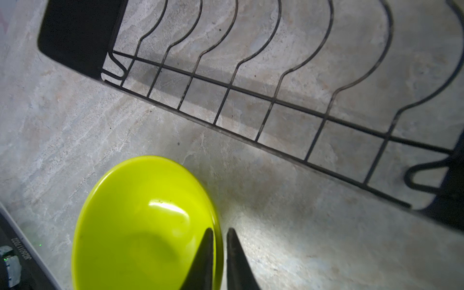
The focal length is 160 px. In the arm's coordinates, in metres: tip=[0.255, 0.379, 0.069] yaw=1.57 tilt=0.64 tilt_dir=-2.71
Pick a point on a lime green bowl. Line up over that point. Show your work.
Lime green bowl: at (147, 214)
Where the gripper would land: (222, 237)
Gap right in the image: about -0.067 m
Gap up in the image: about 0.001 m
Image right, in the arm's axes = (cos(yaw), sin(yaw)) = (cos(1.57), sin(1.57)) = (0.001, 1.000)
Image up, in the arm's axes = (-sin(yaw), cos(yaw)) = (-1.000, 0.001)
Move = gap right * image right + gap up * image up = -0.067 * (0.001, 1.000) + 0.001 * (-1.000, 0.001) = (-0.001, -0.067) m
Target = tip + move = (0.255, 0.379) + (-0.001, -0.067) = (0.254, 0.312) m
Distance to move = sqrt((-0.001)^2 + (-0.067)^2) = 0.067 m
Lined up before moving (within 0.02 m)? 0.067 >= 0.02, so no
